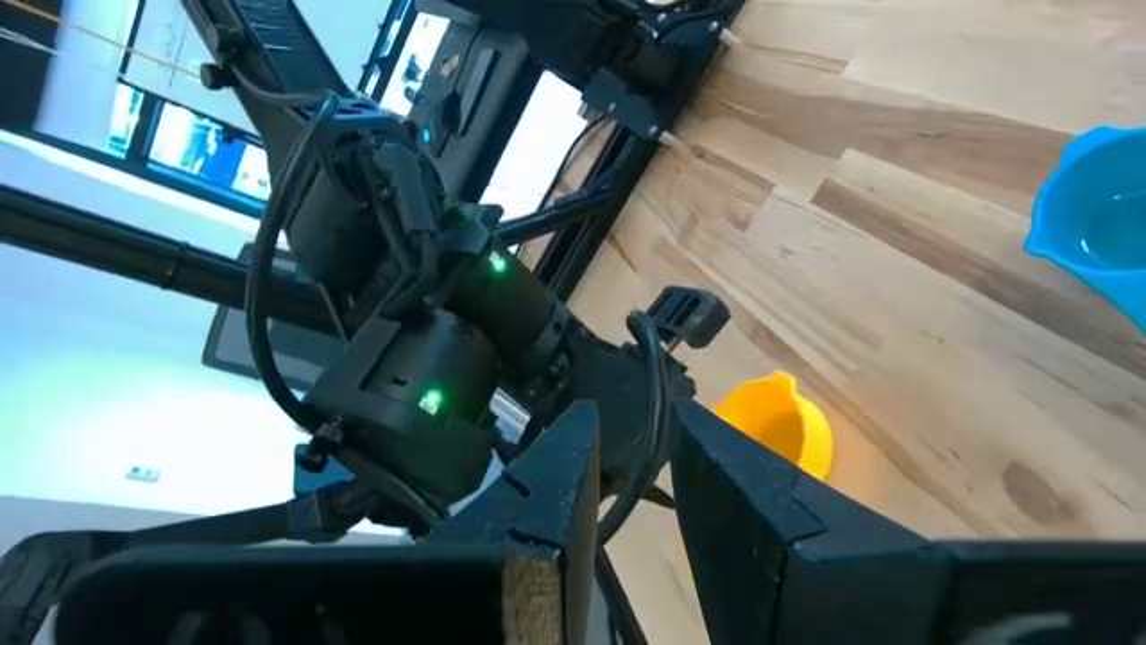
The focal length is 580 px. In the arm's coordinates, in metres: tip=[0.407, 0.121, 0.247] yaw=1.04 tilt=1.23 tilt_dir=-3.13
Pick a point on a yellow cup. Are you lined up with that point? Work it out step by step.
Yellow cup: pixel (765, 409)
Spot straight below the gripper: (1139, 572)
Gap right in the image ≈ -0.135 m
Gap up in the image ≈ 0.113 m
Image right, in the arm's axes = (cos(yaw), sin(yaw)) = (cos(1.04), sin(1.04)) = (0.506, 0.862)
Image up, in the arm's axes = (-sin(yaw), cos(yaw)) = (-0.862, 0.506)
Move = gap right × image right + gap up × image up = -0.135 × (0.506, 0.862) + 0.113 × (-0.862, 0.506) = (-0.166, -0.059) m
Target = tip + move = (0.407, 0.121) + (-0.166, -0.059) = (0.241, 0.062) m
Length of the move = √((-0.166)² + (-0.059)²) = 0.176 m
Lined up (within 0.02 m)? 0.176 ≥ 0.02, so no
